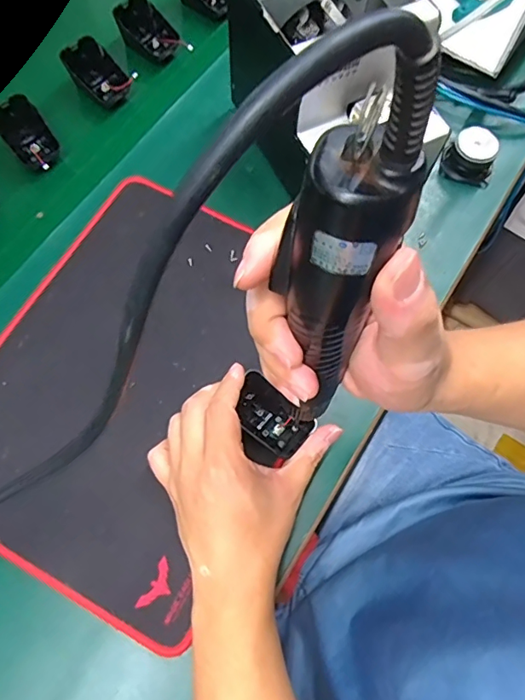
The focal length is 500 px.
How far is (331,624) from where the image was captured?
0.404 meters

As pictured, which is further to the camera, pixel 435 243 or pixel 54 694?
pixel 435 243

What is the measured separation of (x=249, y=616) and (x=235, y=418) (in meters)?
0.128

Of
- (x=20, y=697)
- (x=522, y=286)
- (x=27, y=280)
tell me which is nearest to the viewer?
(x=20, y=697)

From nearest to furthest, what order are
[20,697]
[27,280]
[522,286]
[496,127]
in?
[20,697], [27,280], [496,127], [522,286]

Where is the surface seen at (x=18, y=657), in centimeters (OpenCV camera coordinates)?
(-17.5, 22.1, 35.8)

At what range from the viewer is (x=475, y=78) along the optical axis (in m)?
0.526

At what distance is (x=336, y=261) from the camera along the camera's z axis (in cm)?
17.7

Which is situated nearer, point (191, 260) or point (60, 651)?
point (60, 651)

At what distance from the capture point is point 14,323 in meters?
0.441

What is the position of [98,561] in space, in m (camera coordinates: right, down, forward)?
(-0.124, 0.160, 0.378)

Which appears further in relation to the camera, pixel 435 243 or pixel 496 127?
pixel 496 127

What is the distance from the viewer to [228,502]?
32.9 cm

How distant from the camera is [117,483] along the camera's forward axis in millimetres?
395

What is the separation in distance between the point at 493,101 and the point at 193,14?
349mm

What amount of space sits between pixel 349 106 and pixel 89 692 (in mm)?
492

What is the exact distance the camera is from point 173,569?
1.244ft

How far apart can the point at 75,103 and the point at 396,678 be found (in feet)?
1.978

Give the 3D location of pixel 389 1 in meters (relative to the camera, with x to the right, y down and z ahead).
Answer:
(0.105, -0.288, 0.419)

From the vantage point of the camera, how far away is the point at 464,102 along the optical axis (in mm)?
522

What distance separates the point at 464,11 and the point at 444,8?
32mm

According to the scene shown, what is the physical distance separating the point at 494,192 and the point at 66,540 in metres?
0.503

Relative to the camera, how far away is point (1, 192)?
0.487 m
